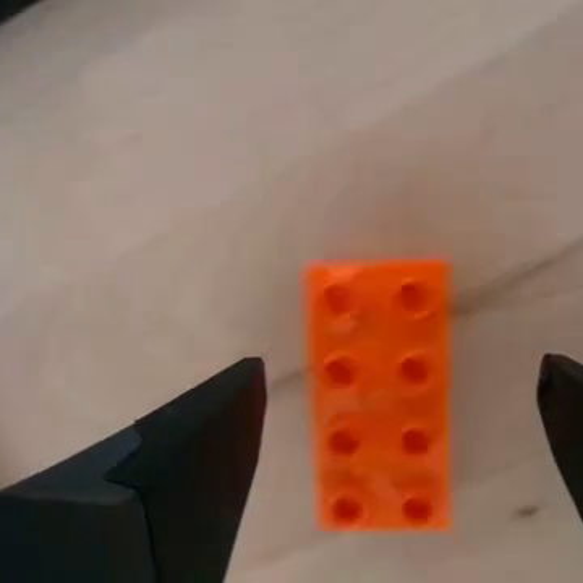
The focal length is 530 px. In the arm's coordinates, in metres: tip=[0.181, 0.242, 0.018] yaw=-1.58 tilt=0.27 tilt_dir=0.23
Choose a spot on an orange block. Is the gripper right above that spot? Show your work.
Orange block: pixel (379, 394)
Where the gripper would land: (401, 378)
Offset right in the picture ≈ -0.005 m
Offset up in the picture ≈ -0.004 m
Picture right, in the arm's axes = (cos(yaw), sin(yaw)) = (cos(-1.58), sin(-1.58)) = (-0.009, -1.000)
Picture up, in the arm's axes = (-sin(yaw), cos(yaw)) = (1.000, -0.009)
Move = offset right · picture right + offset up · picture up = -0.005 · (-0.009, -1.000) + (-0.004) · (1.000, -0.009) = (-0.004, 0.005) m
New position = tip + move = (0.181, 0.242) + (-0.004, 0.005) = (0.177, 0.247) m
Length of the move = √((-0.004)² + 0.005²) = 0.006 m
Lined up (within 0.02 m)? 0.006 < 0.02, so yes
